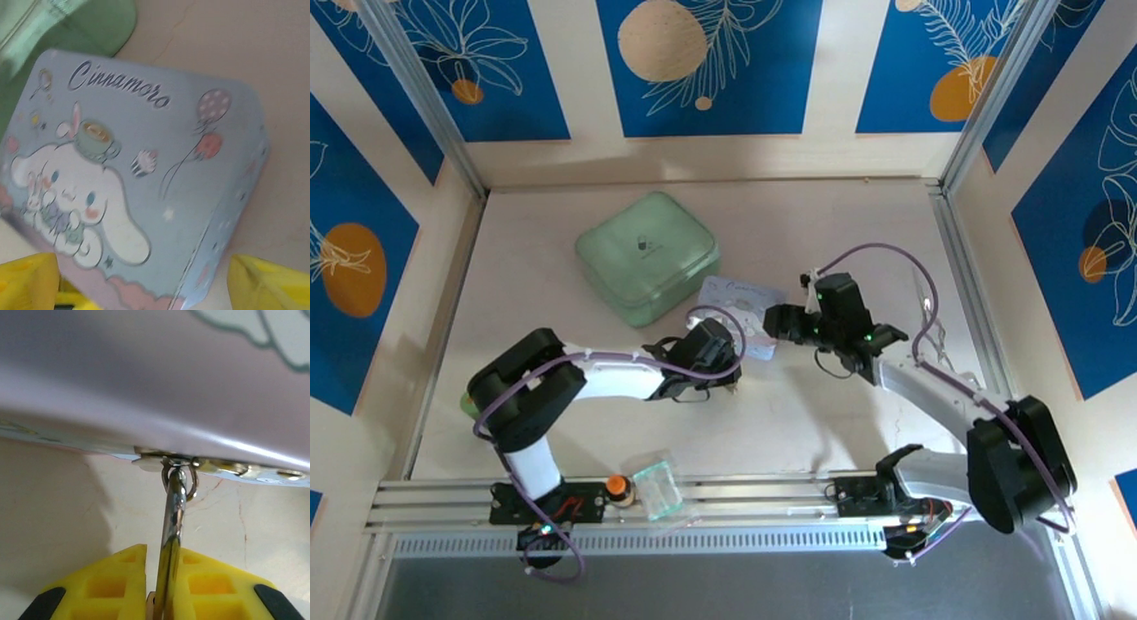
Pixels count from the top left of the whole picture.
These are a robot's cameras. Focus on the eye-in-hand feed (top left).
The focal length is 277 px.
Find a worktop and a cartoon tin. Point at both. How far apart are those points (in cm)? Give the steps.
Worktop: at (309, 70), depth ≈ 18.2 cm
Cartoon tin: at (127, 161), depth ≈ 14.9 cm
Gap across the image ≈ 13.5 cm
Depth gap = 18.2 - 14.9 = 3.3 cm
Total distance = sqrt(gap across the image^2 + depth gap^2) = sqrt(13.5^2 + 3.3^2) = 13.9 cm
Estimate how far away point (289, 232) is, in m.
0.167
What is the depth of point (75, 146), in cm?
17.2
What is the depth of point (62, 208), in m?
0.166
